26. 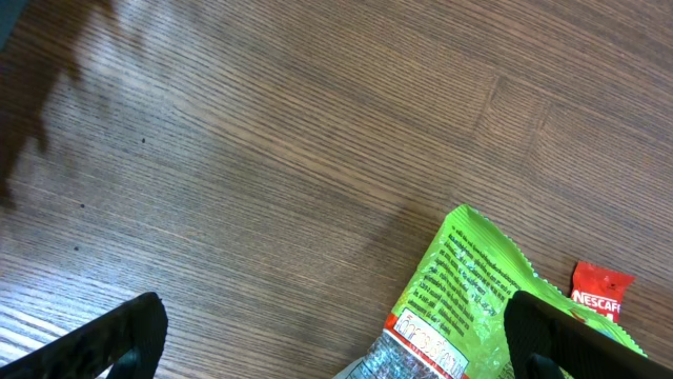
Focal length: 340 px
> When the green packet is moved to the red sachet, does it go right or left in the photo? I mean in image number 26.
right
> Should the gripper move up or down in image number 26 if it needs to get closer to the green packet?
down
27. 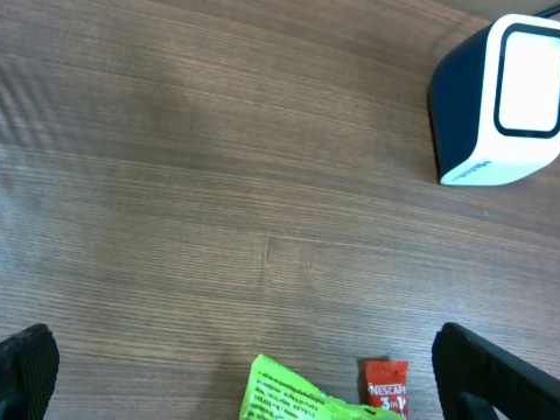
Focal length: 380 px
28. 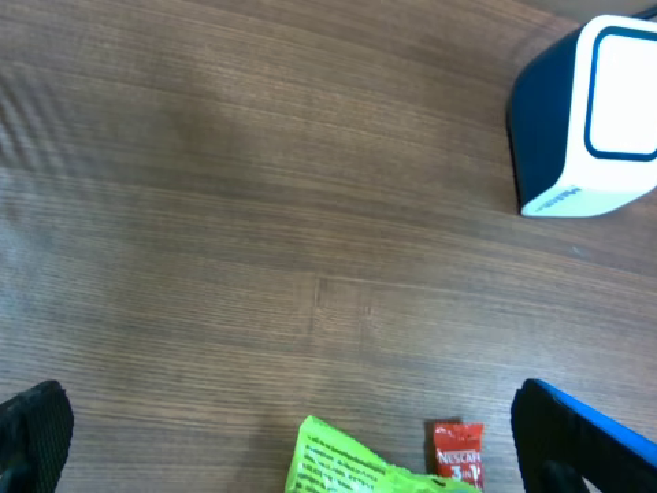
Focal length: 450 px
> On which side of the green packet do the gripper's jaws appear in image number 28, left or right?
left
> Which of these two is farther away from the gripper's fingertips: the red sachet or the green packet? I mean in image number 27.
red sachet
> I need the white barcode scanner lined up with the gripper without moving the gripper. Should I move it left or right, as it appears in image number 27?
left
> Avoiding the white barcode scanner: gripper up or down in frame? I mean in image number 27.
down
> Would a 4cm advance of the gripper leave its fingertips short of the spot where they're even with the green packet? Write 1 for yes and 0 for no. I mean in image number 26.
1
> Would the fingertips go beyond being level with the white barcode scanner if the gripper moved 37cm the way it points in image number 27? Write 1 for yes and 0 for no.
1
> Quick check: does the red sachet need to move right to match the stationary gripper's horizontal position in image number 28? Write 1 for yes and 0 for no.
0
